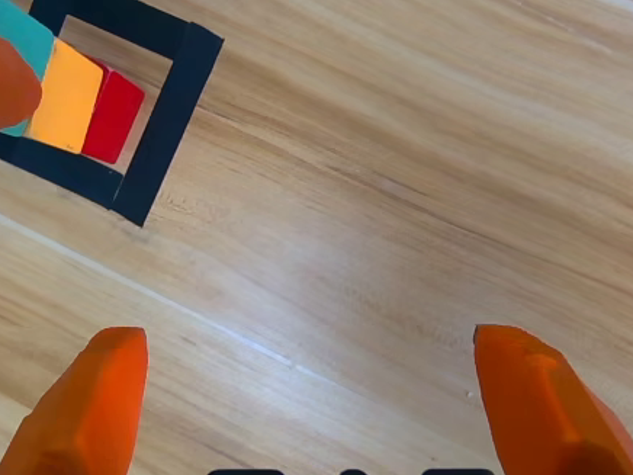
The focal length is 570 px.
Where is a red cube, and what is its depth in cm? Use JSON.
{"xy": [119, 99], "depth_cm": 26.7}
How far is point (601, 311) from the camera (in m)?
0.270
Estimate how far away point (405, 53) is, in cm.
26.9
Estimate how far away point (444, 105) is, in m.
0.269
